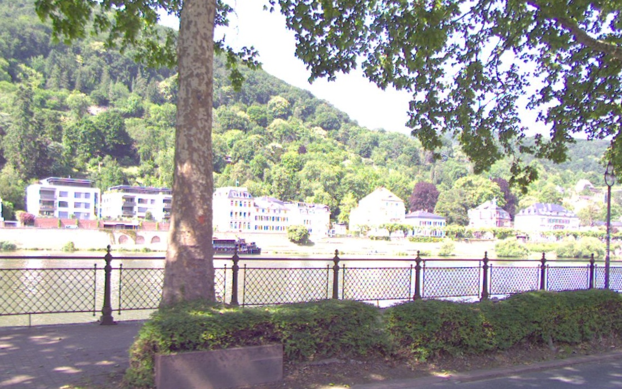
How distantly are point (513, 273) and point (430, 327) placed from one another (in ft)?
28.7

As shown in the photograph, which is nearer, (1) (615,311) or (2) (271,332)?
(2) (271,332)

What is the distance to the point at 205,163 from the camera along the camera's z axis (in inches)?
260

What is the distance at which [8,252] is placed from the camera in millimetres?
7956

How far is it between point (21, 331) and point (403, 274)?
28.2 feet

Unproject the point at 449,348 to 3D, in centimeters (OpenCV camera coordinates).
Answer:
(194, 210, 794)

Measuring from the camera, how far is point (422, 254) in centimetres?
1366

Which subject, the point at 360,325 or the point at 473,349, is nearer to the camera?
the point at 360,325

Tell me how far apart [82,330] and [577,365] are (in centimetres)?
715

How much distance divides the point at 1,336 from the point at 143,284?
2610 mm

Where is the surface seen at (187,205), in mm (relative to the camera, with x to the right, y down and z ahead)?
(-1473, 113, 6348)

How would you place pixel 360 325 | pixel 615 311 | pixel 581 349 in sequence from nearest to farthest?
pixel 360 325
pixel 581 349
pixel 615 311

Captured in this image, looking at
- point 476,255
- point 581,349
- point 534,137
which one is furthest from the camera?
point 534,137

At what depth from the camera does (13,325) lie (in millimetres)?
7821

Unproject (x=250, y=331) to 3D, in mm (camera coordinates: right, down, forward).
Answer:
(-688, 1474, 6029)

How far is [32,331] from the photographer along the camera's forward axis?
7.55 m

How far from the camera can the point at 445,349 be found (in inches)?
309

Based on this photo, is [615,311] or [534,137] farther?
[534,137]

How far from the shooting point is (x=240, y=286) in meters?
10.5

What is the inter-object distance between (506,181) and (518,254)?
10.0ft

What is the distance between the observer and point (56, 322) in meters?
8.22

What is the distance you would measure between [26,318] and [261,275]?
4.48 metres

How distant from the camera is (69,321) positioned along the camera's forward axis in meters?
8.36
